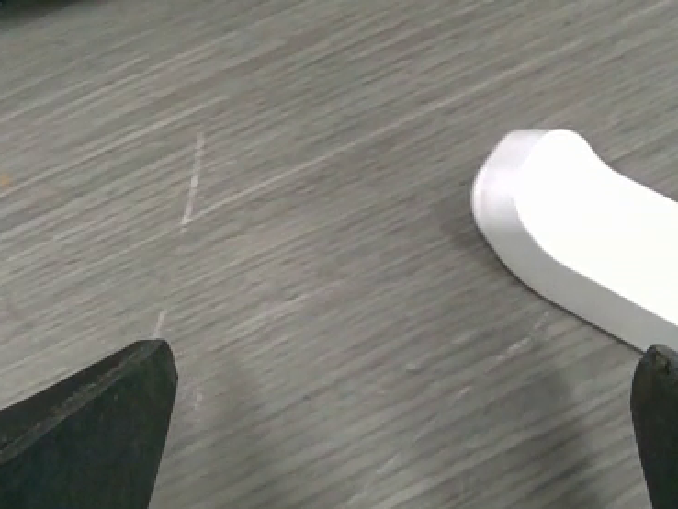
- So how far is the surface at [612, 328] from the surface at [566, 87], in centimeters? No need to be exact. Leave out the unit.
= 7
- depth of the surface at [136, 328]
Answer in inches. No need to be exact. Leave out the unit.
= 8
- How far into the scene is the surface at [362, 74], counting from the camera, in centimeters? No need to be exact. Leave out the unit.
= 23
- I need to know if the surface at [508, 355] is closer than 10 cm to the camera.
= no
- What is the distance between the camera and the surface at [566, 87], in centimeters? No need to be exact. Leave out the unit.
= 22
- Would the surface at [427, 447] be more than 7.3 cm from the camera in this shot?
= yes
